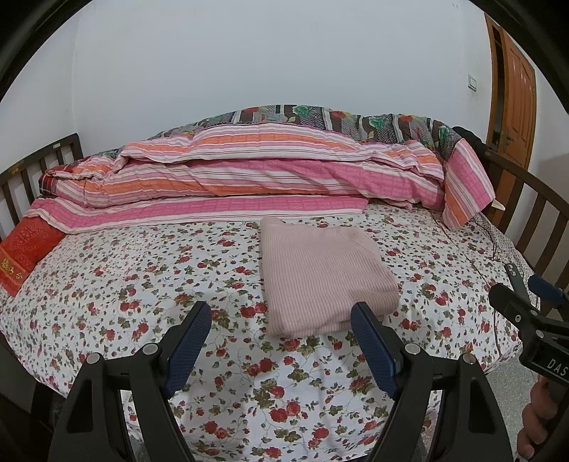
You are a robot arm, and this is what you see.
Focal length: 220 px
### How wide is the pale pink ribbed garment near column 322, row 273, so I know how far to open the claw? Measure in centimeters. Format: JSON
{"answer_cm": 20.0}

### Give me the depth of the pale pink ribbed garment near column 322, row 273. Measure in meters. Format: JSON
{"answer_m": 0.325}

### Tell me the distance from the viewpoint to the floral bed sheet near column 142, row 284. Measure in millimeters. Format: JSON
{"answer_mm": 350}

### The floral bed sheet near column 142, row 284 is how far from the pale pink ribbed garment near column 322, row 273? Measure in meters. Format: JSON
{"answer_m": 0.328}

